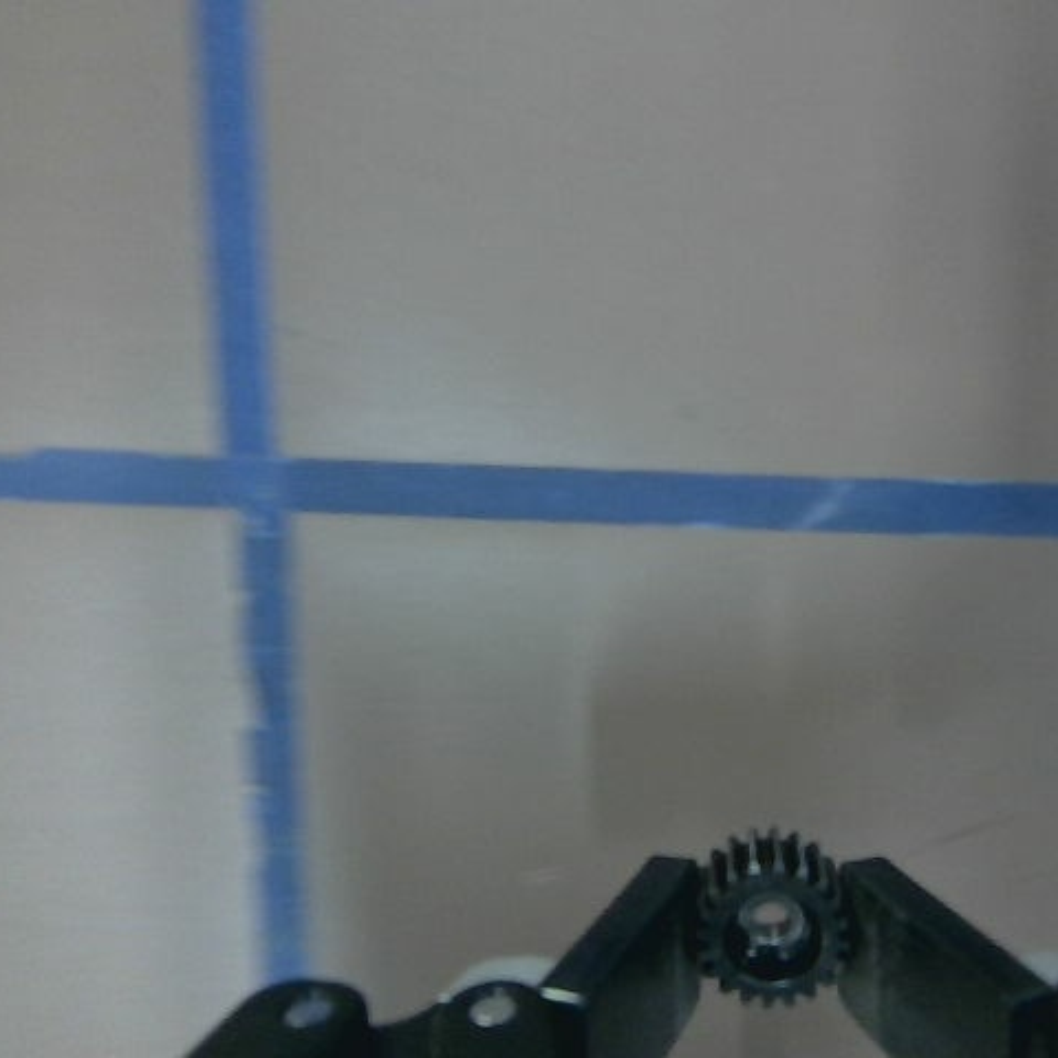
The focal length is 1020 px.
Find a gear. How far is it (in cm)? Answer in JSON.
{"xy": [746, 953], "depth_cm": 12.3}
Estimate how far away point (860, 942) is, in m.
0.134
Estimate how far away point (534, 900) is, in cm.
19.8
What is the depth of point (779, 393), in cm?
18.4
